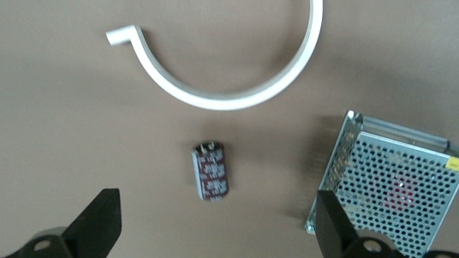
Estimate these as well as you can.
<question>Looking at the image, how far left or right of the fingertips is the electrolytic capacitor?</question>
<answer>left 0.7 inches</answer>
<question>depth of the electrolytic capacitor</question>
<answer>approximately 11.6 inches</answer>
